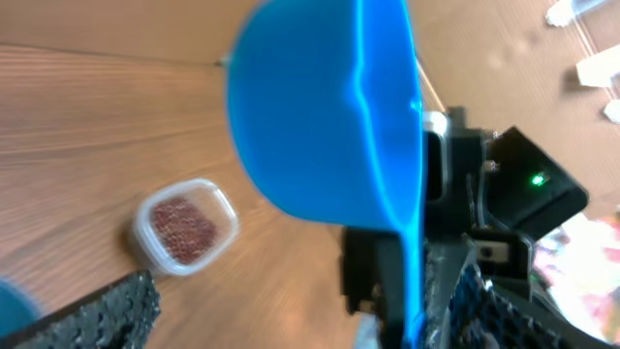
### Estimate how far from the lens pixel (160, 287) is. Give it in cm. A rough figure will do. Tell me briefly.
About 44 centimeters.

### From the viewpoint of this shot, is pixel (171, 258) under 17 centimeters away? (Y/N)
N

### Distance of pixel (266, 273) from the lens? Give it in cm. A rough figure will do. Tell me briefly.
Roughly 64 centimeters.

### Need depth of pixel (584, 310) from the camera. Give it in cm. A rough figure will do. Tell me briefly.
Around 83 centimeters.

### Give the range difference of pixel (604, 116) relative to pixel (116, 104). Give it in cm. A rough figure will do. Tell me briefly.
About 17 centimeters further away.

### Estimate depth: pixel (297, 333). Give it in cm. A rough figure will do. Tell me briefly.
Around 63 centimeters.

